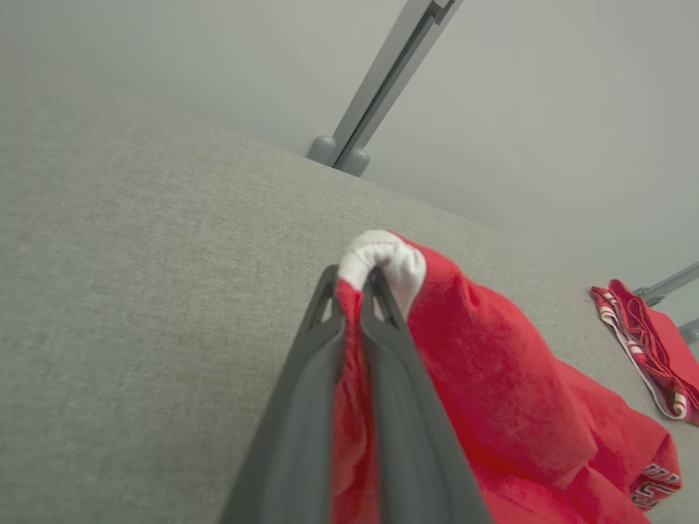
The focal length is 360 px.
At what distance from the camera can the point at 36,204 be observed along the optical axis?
181 mm

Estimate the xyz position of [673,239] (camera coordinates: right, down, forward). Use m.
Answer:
(0.847, -0.059, 0.871)

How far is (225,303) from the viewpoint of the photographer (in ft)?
0.640

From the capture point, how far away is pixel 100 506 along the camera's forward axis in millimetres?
127

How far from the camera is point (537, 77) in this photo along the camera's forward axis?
537mm

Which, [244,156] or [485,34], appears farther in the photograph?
[485,34]

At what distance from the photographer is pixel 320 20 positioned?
464 mm

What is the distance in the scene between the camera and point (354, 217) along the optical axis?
30.0 centimetres

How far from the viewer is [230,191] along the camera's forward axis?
252 mm

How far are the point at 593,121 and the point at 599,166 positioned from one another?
11.9cm

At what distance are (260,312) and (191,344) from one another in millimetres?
40

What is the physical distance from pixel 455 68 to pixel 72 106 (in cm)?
49.0

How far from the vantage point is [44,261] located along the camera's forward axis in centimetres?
16.6

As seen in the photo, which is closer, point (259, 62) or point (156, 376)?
point (156, 376)

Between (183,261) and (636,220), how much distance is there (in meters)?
0.999

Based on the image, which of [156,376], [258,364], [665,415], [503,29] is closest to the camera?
[156,376]

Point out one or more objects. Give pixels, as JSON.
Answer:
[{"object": "white band", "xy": [380, 255]}]

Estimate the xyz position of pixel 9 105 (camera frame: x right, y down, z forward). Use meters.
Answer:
(-0.213, -0.098, 0.214)
